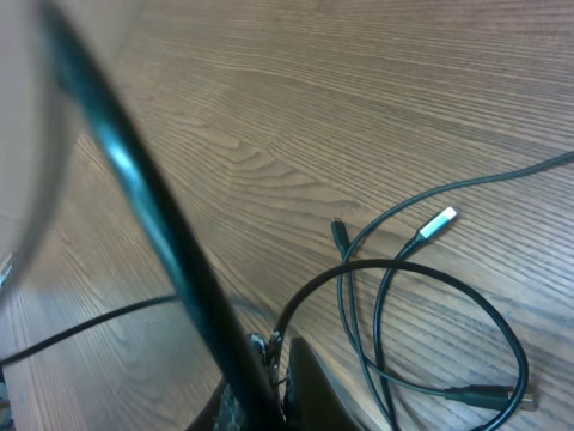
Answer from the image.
Need depth of the surface at (343,65) from the camera. Roughly is fine.
Answer:
Somewhere near 0.40 m.
camera to the surface at (37,114) distance pls
Roughly is fine.
Answer:
It's 0.72 m away.
In terms of distance from the camera, does the surface at (60,283) exceed the surface at (384,408)? Reply YES or NO.
Answer:
YES
I want to know how far the surface at (553,79) is from the camera. Roughly is fine.
Answer:
It's about 0.27 m away.
Say the depth of the surface at (492,323). Roughly is fine.
Answer:
The camera is 0.25 m from the surface at (492,323).
What distance is there between the surface at (553,79) and the surface at (384,408)? Roughly is fine.
Answer:
Roughly 0.26 m.
Need depth of the surface at (422,283) from the camera. Roughly is fine.
Answer:
Its depth is about 0.29 m.
